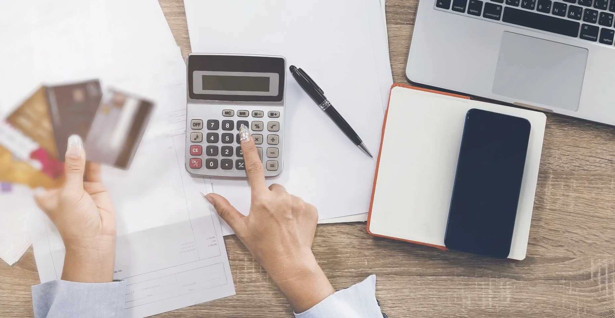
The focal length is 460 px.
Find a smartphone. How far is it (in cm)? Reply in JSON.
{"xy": [487, 184], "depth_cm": 48.6}
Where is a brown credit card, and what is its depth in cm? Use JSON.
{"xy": [72, 110], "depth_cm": 49.1}
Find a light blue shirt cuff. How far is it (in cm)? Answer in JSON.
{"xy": [79, 300], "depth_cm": 47.3}
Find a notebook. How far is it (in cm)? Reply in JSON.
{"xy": [436, 167], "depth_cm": 49.7}
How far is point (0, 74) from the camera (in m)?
0.49
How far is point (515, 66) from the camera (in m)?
0.50
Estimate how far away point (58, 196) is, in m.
0.48
